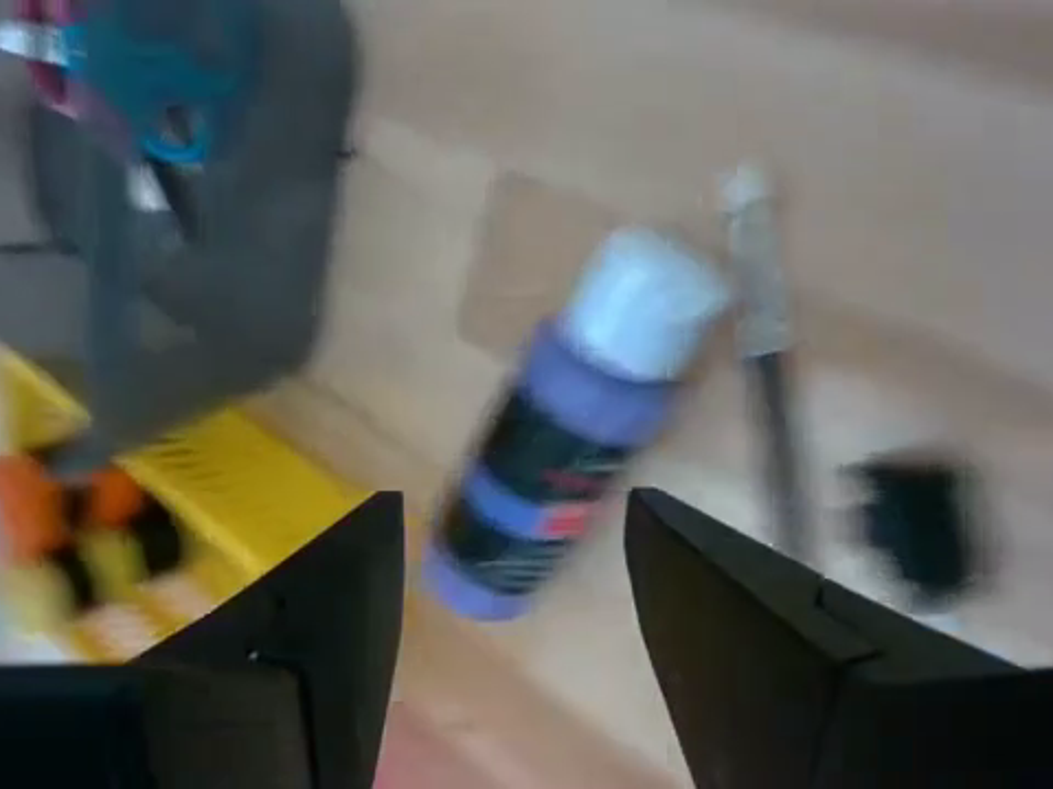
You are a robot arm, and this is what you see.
Input: What does the purple paint bottle measure across, in inches? Roughly is fine.
Output: approximately 1 inch
Input: distance camera the purple paint bottle
Measure in inches. Roughly is fine.
Output: approximately 6 inches
